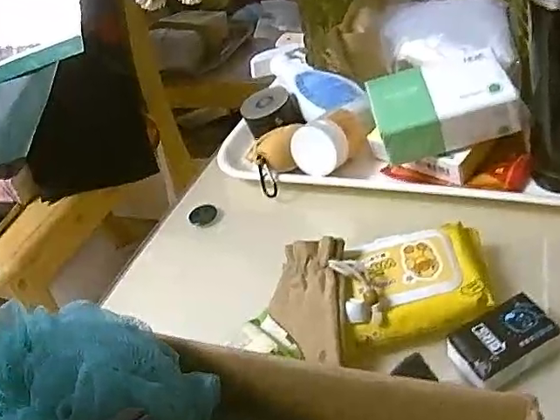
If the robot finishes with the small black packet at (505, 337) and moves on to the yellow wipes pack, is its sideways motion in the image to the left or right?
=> left
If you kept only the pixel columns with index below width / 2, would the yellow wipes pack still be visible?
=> no
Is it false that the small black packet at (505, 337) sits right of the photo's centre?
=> no
